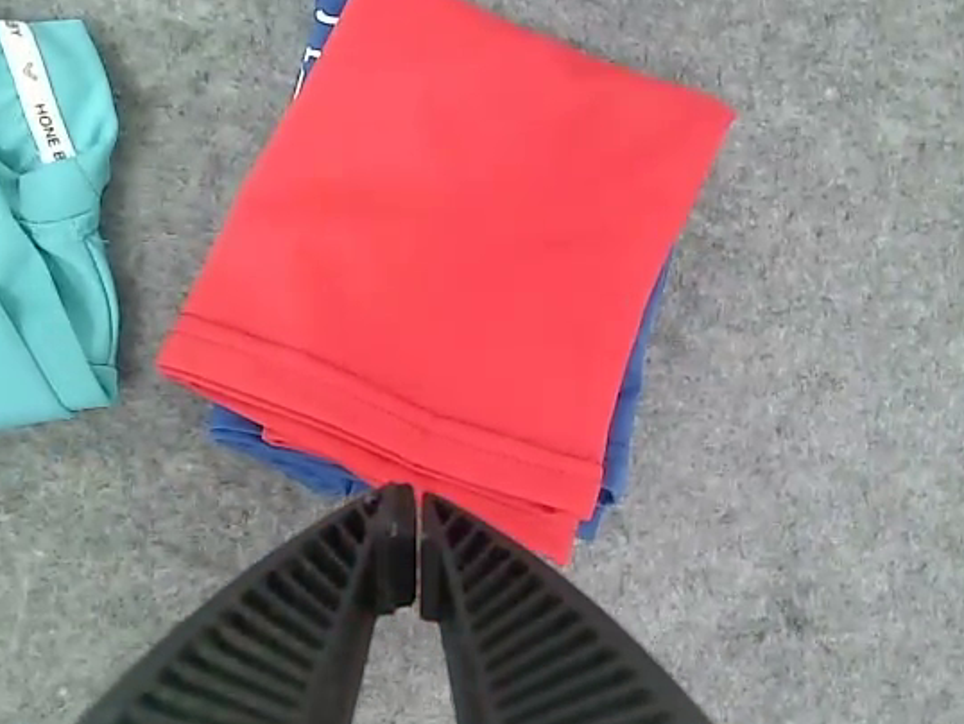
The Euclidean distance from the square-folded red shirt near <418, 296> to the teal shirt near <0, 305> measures 13.2 centimetres.
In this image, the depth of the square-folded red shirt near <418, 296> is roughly 24.9 centimetres.
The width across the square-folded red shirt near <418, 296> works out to 13.0 centimetres.
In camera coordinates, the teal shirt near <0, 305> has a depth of 25.7 centimetres.
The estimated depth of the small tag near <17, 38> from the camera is 26.2 centimetres.
